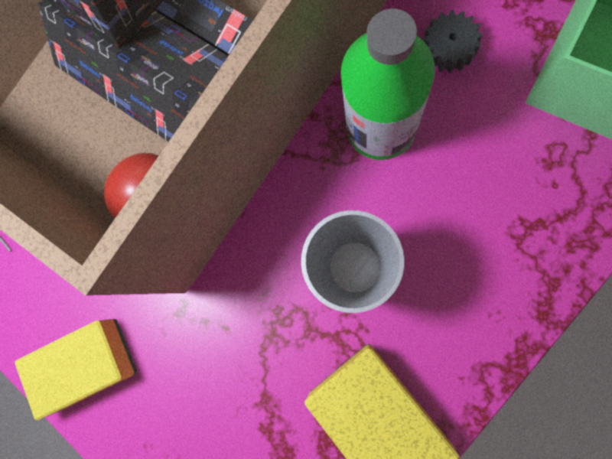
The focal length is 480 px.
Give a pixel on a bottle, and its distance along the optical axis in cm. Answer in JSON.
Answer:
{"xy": [386, 86], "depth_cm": 32.1}

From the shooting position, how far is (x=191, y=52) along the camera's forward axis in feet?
1.38

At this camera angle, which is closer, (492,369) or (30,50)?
(492,369)

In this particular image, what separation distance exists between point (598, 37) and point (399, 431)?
1.311 ft

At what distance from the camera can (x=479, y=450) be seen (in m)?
1.05

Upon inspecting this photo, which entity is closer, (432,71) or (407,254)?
(432,71)

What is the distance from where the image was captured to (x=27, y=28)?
48.8cm

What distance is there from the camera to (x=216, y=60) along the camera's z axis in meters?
0.42

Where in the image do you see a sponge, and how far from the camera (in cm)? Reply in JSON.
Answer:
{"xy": [75, 367], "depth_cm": 43.4}

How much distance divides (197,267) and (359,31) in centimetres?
27.2

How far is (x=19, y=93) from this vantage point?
0.51 meters

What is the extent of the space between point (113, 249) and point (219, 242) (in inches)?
6.69

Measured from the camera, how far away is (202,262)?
0.46m

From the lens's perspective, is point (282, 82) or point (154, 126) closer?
point (282, 82)

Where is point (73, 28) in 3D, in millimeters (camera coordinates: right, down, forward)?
(-199, -172, 411)

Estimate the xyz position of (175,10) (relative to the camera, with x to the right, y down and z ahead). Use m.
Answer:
(-0.123, -0.207, 0.453)

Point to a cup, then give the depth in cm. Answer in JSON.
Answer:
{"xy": [353, 262], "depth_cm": 44.6}

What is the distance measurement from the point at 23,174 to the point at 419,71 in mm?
354

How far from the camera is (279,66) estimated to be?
1.147 ft

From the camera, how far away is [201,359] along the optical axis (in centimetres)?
45.6
